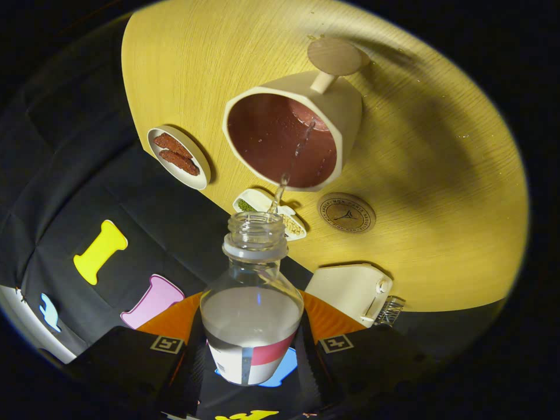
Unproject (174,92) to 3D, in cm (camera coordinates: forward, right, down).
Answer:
(21.4, -15.7, -22.0)

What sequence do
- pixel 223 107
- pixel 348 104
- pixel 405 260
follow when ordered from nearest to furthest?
pixel 348 104 → pixel 223 107 → pixel 405 260

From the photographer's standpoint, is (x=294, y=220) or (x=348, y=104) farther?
(x=294, y=220)

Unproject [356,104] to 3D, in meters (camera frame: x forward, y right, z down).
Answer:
(0.110, 0.058, -0.087)

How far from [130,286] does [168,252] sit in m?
0.222

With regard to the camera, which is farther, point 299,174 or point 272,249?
point 299,174

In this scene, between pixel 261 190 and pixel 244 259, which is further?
pixel 261 190

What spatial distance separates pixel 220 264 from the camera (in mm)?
593

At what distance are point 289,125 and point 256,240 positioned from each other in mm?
121

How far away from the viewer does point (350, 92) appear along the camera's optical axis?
0.342ft

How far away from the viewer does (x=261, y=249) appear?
9.0cm

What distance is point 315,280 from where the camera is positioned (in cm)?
42.7

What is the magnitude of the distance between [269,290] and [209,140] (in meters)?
0.298

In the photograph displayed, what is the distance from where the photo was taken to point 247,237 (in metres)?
0.090

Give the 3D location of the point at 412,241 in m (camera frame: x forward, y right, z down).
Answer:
(0.230, 0.199, 0.050)

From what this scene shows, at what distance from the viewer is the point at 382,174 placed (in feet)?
0.603

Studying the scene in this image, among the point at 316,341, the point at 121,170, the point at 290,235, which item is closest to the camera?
the point at 316,341

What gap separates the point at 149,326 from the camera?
0.222ft

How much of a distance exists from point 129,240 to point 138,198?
196 millimetres

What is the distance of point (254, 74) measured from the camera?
151mm

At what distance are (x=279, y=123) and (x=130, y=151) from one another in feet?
2.946

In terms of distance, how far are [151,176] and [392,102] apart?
0.812 meters

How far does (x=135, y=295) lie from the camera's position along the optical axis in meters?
0.466
